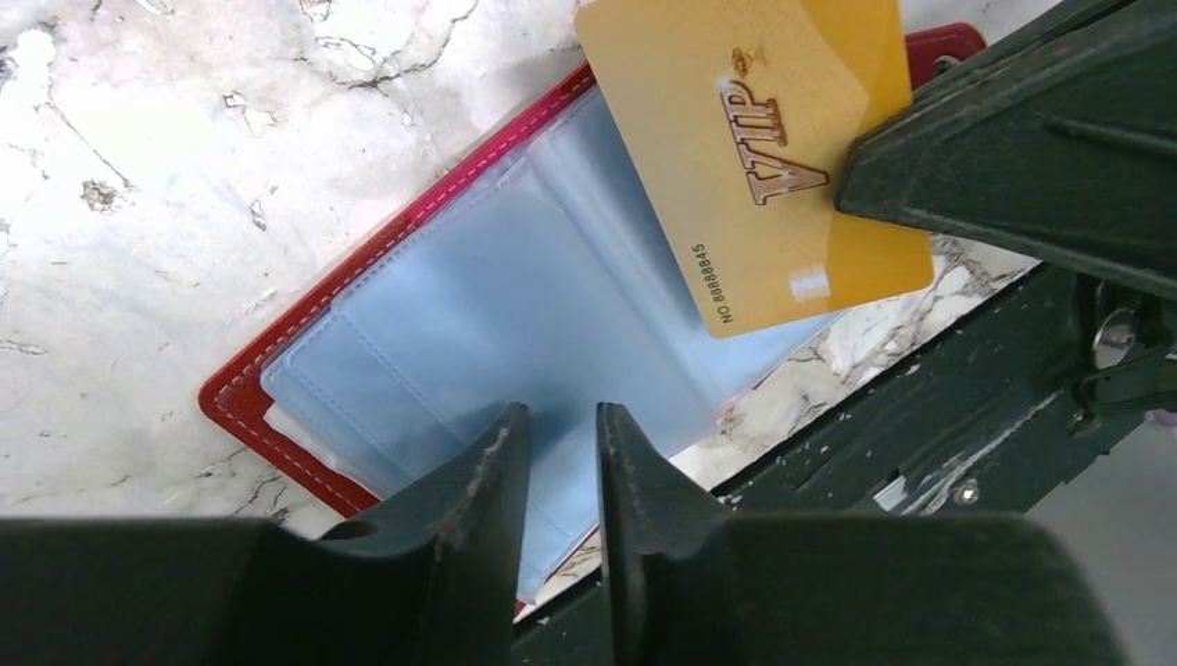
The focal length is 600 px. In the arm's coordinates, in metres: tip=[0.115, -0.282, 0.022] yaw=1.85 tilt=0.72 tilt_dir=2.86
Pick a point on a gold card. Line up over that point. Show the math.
Gold card: pixel (746, 82)
Where the gripper would land: (556, 408)
Offset right in the image ≈ 0.029 m
Offset up in the image ≈ 0.075 m
Image right, in the arm's axes = (cos(yaw), sin(yaw)) = (cos(1.85), sin(1.85)) = (-0.276, 0.961)
Image up, in the arm's axes = (-sin(yaw), cos(yaw)) = (-0.961, -0.276)
Move = offset right × image right + offset up × image up = 0.029 × (-0.276, 0.961) + 0.075 × (-0.961, -0.276) = (-0.080, 0.007) m
Target = tip + move = (0.115, -0.282) + (-0.080, 0.007) = (0.035, -0.275) m
Length of the move = √((-0.080)² + 0.007²) = 0.080 m
Lined up already (within 0.02 m)? 0.080 ≥ 0.02, so no
